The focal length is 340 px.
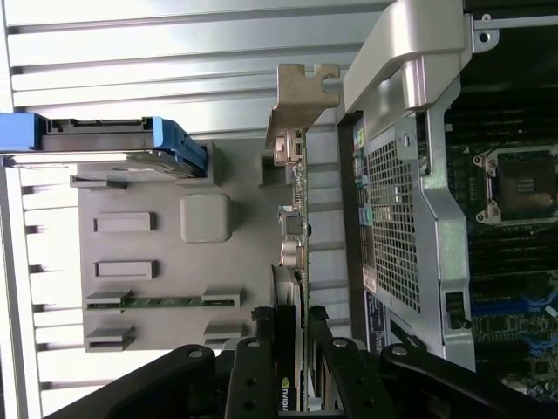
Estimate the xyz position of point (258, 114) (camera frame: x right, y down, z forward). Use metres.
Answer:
(-0.020, -0.100, 0.346)

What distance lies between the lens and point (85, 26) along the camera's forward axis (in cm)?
34.3

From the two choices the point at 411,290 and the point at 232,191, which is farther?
the point at 232,191

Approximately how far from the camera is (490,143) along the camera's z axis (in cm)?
33.0

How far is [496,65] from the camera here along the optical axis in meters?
0.249

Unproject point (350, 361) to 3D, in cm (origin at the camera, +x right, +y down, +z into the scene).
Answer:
(2.0, 4.1, 9.6)

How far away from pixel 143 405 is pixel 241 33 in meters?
0.348

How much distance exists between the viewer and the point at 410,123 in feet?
0.637

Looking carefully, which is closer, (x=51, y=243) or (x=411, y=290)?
(x=411, y=290)

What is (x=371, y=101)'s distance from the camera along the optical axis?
28.4 cm

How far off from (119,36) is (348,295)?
34.6 centimetres

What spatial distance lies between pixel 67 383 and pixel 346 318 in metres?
0.294

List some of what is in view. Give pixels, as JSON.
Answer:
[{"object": "gpu", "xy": [298, 202]}]

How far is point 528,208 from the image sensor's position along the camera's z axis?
0.331m

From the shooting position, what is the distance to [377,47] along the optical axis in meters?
0.207

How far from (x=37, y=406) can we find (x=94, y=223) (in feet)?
0.667

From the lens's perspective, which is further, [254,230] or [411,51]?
[254,230]

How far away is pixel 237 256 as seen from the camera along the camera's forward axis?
0.342 m
